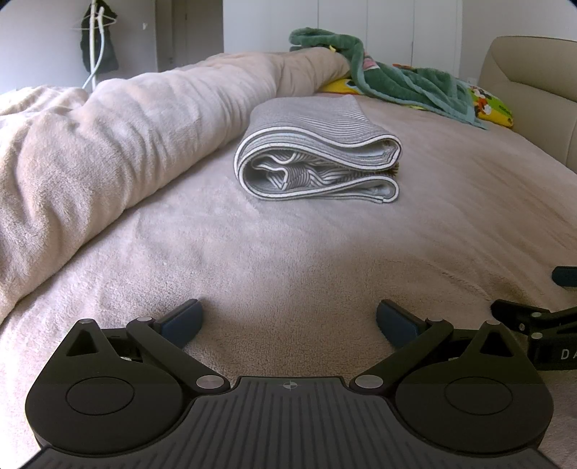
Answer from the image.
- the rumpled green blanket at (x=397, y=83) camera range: 86 cm.
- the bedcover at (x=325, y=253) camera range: 18 cm.
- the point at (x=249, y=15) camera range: 181 cm.
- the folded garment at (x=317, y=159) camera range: 22 cm.
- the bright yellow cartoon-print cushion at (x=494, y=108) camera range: 88 cm.
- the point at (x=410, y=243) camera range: 19 cm.
